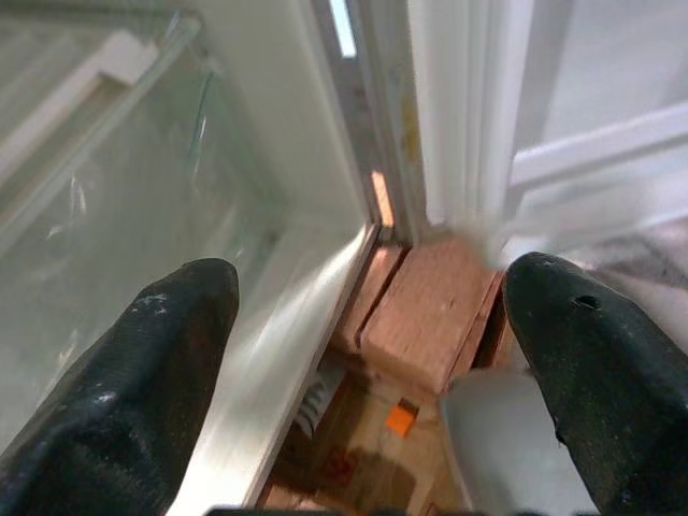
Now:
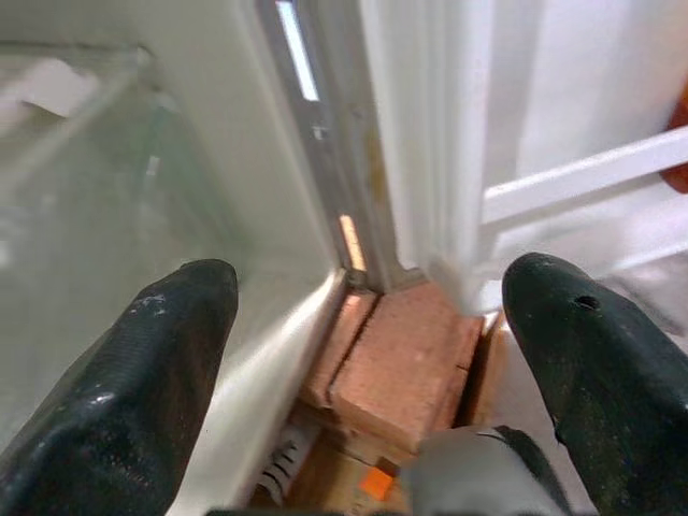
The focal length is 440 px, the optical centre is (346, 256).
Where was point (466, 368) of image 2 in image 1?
[485, 319]
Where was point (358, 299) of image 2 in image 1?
[387, 253]
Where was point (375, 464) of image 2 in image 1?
[398, 404]
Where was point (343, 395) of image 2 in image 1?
[371, 341]
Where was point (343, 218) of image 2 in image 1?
[375, 176]
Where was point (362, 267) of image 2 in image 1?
[391, 222]
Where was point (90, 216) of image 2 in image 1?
[150, 175]
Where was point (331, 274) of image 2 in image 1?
[362, 229]
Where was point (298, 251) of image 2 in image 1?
[331, 207]
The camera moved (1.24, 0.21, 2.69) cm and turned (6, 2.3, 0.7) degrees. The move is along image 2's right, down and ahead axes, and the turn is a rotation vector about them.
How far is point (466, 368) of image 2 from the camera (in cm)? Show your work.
Same point in image 1: (485, 319)
Lens distortion: small
With the camera's turn undone = (485, 319) rotated by (-6, -2.3, -0.7) degrees = (469, 364)
Parallax in y = 364 - 368 = -4 px, too small to triangulate
Depth by eye ≈ 46.1 cm
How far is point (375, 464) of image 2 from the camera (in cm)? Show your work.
Same point in image 1: (398, 404)
Lens distortion: small
With the camera's turn undone = (398, 404) rotated by (-6, -2.3, -0.7) degrees = (384, 456)
Parallax in x = 384 - 375 = 9 px, too small to triangulate
Depth by eye ≈ 53.4 cm
